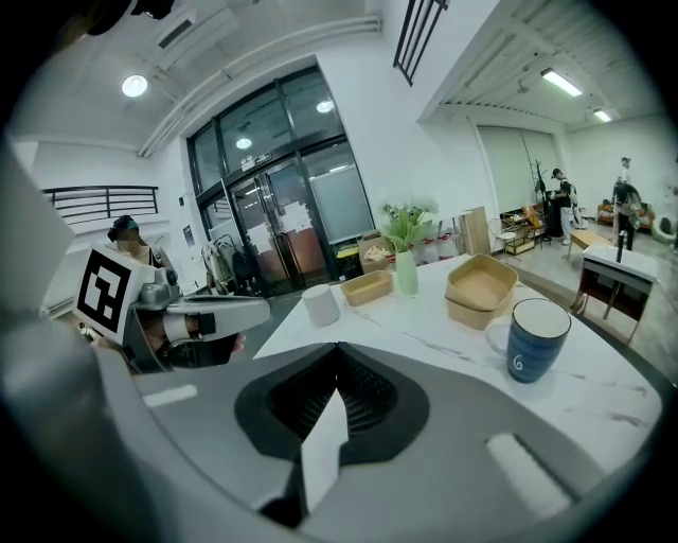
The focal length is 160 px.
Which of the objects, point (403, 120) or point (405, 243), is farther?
point (403, 120)

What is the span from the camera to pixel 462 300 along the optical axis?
0.810ft

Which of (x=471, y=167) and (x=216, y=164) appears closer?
(x=471, y=167)

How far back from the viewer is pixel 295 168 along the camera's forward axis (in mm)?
2653

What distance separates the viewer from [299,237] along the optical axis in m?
2.972

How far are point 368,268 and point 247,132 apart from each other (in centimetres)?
371.7

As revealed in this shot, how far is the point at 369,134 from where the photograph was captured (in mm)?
2159

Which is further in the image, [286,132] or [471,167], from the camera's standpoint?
[286,132]

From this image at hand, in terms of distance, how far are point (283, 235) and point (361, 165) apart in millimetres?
1887

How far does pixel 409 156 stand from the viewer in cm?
217.3

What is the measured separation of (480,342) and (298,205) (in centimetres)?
305.9

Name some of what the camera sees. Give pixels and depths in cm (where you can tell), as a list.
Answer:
- blue mug [534,340]
- vase [408,273]: 41.5 cm
- table [424,325]: 30.5 cm

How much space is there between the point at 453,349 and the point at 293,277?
317.2cm

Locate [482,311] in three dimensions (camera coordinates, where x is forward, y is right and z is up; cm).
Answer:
(21.5, 24.4, -7.9)

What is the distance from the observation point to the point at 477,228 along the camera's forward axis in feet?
7.429

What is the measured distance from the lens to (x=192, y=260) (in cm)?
292.5

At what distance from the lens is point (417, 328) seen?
0.303 meters

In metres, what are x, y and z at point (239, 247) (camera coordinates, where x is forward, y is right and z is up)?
(3.097, -2.112, 0.372)
